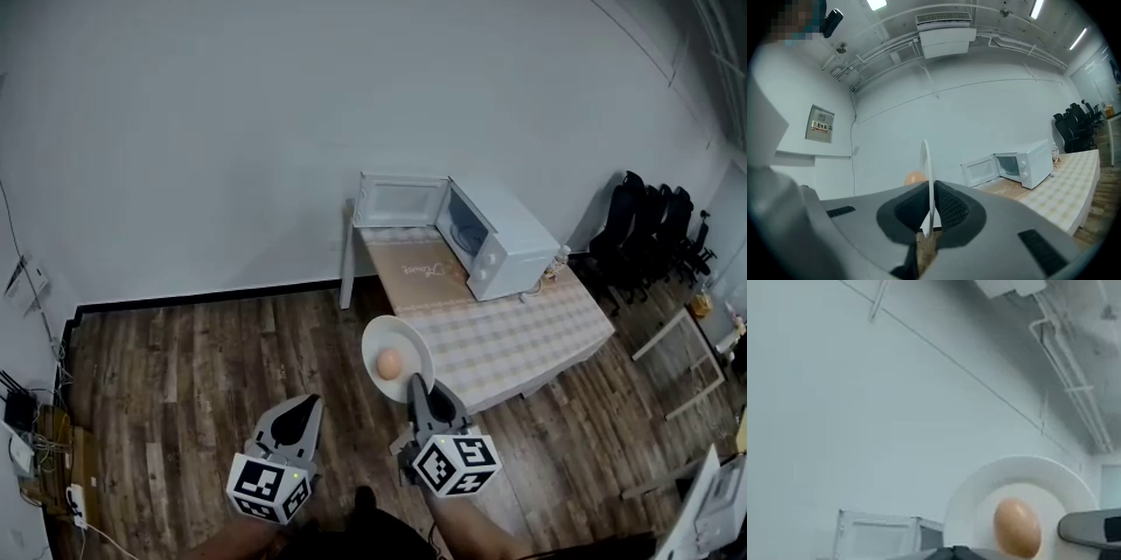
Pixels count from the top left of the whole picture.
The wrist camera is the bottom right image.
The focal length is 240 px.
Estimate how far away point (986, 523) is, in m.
0.245
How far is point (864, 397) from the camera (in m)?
1.248
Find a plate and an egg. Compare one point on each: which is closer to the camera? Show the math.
Plate: at (1054, 482), depth ~ 23.3 cm
Egg: at (1019, 523), depth ~ 20.2 cm
Depths: 20.2 < 23.3
Closer to the camera: egg
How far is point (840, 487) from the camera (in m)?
1.115
